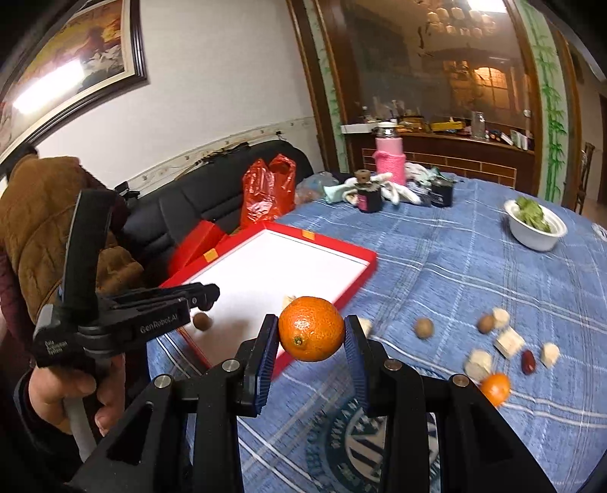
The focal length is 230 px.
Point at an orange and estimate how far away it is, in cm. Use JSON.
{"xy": [310, 325], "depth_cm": 10.0}
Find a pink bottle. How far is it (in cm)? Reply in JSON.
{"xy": [389, 156], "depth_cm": 46.8}
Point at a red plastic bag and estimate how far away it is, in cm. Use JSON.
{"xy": [268, 187], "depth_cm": 87.4}
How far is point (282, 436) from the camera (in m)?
0.15
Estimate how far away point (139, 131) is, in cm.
81.7
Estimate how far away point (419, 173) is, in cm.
51.5
